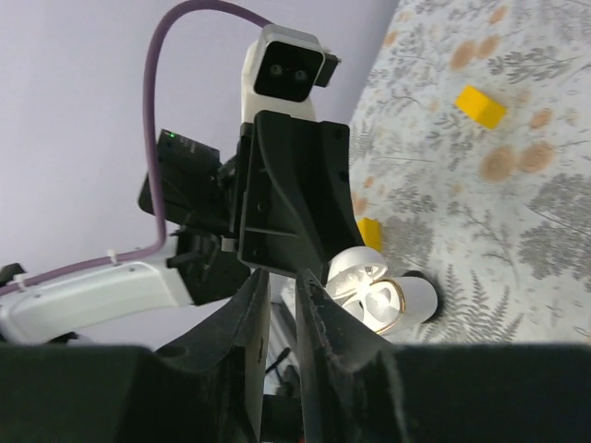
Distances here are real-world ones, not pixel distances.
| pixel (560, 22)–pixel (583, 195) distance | 18.4 cm |
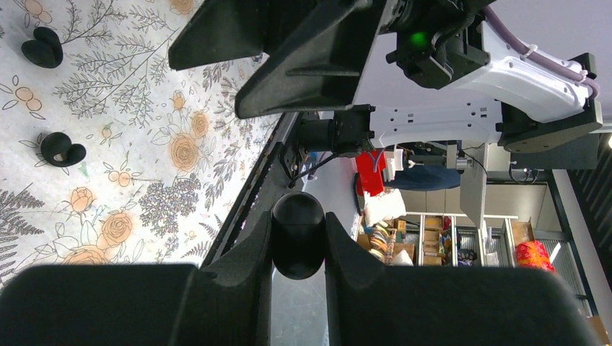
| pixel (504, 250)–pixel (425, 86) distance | 453.2 cm |
